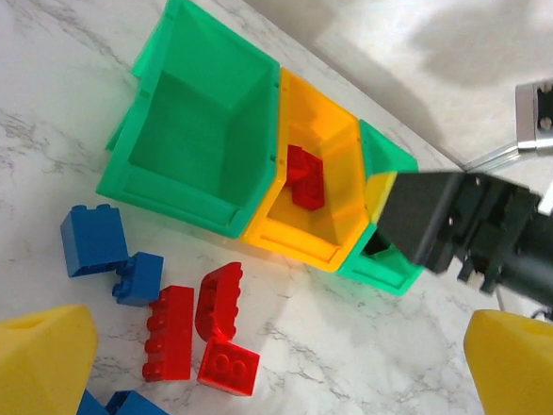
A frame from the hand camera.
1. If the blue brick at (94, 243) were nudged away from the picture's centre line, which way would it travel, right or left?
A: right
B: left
B
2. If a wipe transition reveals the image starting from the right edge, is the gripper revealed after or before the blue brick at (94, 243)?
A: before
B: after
A
